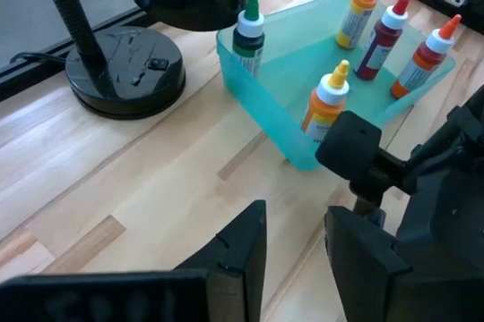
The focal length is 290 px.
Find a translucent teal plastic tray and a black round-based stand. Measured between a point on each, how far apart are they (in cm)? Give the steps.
Translucent teal plastic tray: at (303, 55), depth ≈ 42.2 cm
Black round-based stand: at (128, 83), depth ≈ 31.3 cm
Gap in the image plane ≈ 21.3 cm
Depth gap = 42.2 − 31.3 = 10.9 cm
Distance = √(gap in the image plane² + depth gap²) = √(21.3² + 10.9²) = 23.9 cm
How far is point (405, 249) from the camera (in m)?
0.071
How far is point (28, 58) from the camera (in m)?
0.320
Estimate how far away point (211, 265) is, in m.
0.060
